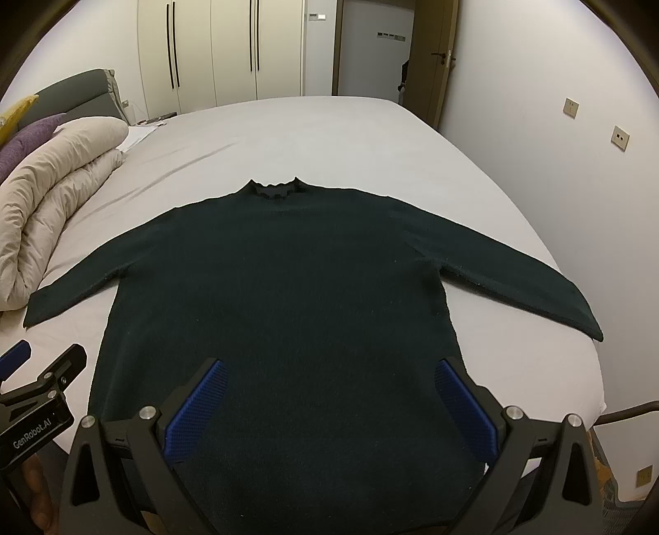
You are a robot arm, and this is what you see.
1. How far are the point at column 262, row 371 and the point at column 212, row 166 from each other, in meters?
about 0.549 meters
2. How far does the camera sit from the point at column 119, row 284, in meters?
about 0.299 meters
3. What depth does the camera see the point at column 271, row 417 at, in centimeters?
about 20.6 centimeters
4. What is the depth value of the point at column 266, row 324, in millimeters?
about 274 millimeters
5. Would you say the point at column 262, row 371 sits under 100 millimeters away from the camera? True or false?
false
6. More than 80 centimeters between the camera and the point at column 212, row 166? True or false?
false
